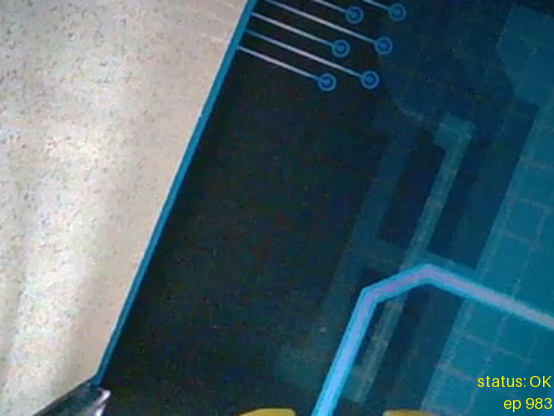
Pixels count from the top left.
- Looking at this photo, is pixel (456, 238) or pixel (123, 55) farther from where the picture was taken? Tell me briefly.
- Pixel (456, 238) lies farther out.
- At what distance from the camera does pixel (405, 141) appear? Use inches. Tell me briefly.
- Pixel (405, 141) sits about 27.6in away.
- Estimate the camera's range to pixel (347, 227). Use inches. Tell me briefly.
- Pixel (347, 227) sits about 27.8in away.
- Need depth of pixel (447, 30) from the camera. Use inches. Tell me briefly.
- It's about 27.5in away.
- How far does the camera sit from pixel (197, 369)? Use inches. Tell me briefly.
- The depth is 28.2in.
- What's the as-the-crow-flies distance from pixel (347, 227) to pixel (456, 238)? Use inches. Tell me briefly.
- Around 4.3in.
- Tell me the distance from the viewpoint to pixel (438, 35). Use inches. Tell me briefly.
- Pixel (438, 35) sits about 27.6in away.
